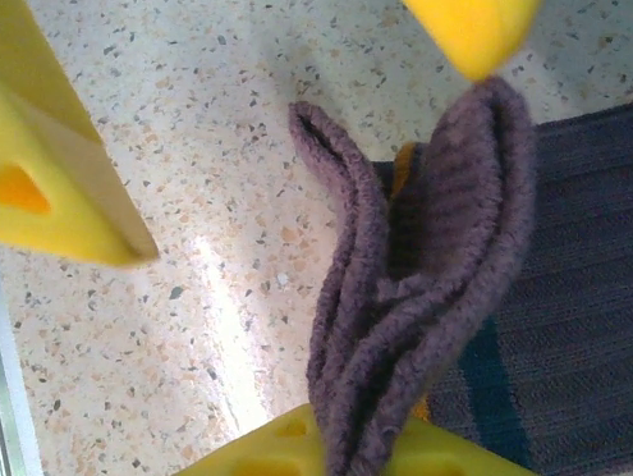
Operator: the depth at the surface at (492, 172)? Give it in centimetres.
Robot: The camera is 7.3 cm from the surface at (492, 172).
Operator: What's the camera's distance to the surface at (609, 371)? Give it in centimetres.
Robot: I'd estimate 11.8 cm.
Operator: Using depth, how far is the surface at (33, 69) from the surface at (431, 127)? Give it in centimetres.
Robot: Straight line: 11.0 cm.
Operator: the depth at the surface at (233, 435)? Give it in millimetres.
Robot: The depth is 145 mm.
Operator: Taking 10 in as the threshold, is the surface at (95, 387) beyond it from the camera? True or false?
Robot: false
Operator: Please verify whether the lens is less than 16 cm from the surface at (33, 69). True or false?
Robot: true
